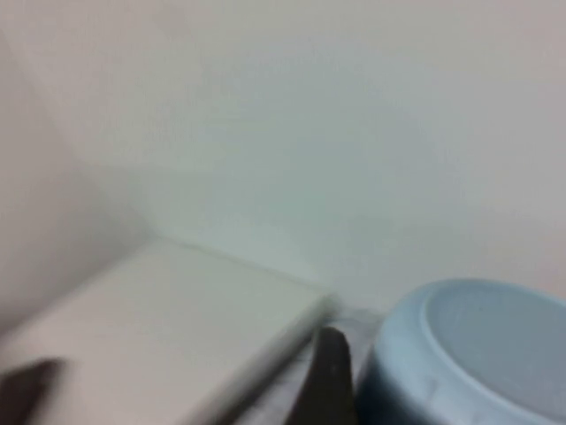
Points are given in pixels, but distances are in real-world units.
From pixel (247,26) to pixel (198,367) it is 44.8 cm.
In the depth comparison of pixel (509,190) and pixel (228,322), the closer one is pixel (509,190).
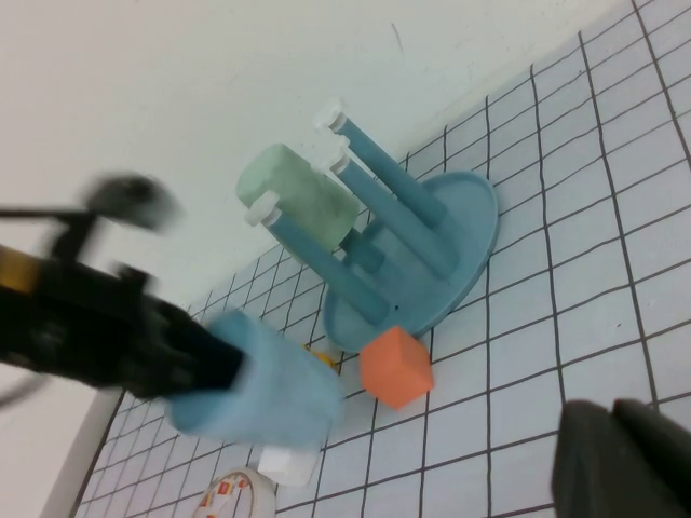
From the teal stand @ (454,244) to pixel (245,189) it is 14.9 cm.
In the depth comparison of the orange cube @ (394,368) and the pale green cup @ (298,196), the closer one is the orange cube.
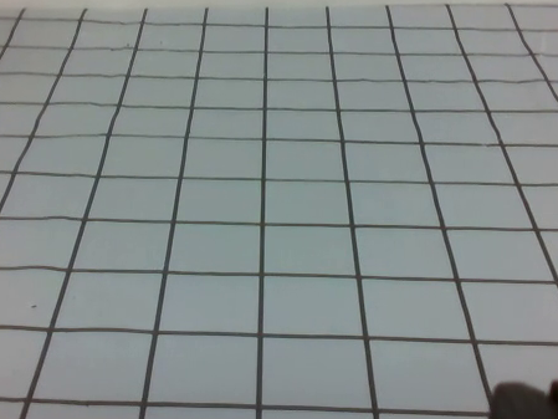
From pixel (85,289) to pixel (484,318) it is 17.1 cm.
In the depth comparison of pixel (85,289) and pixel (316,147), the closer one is pixel (85,289).
